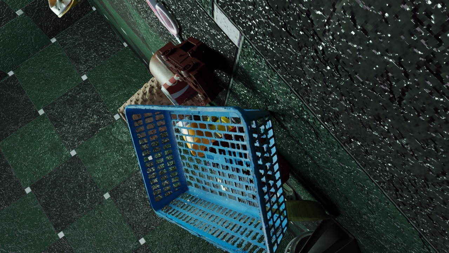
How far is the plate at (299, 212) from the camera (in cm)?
64.6
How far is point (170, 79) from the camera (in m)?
0.68
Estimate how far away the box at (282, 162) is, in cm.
70.9
